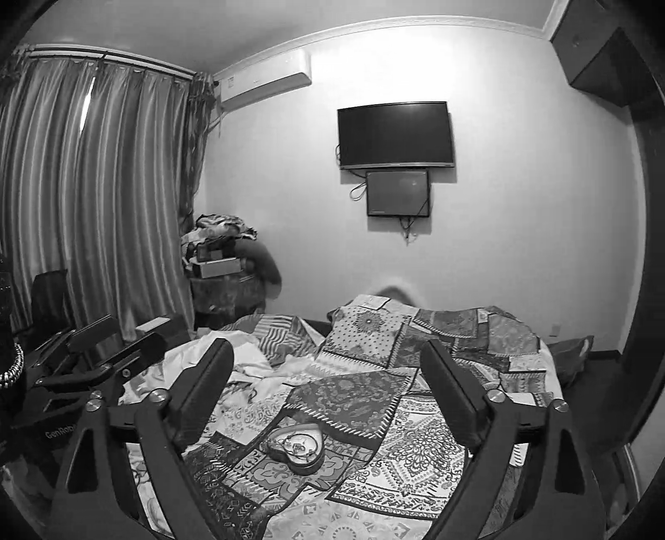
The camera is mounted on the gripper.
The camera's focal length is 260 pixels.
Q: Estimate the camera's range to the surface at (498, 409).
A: 0.2 feet
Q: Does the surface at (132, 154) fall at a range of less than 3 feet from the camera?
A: no
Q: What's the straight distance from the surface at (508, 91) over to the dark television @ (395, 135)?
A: 3.0 feet
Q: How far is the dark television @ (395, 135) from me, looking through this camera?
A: 4.5 feet
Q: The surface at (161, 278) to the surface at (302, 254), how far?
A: 3.6 feet
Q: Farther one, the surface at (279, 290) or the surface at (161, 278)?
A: the surface at (279, 290)
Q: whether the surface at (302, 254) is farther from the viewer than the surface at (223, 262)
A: yes
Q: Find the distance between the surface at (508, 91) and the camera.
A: 3.4 feet
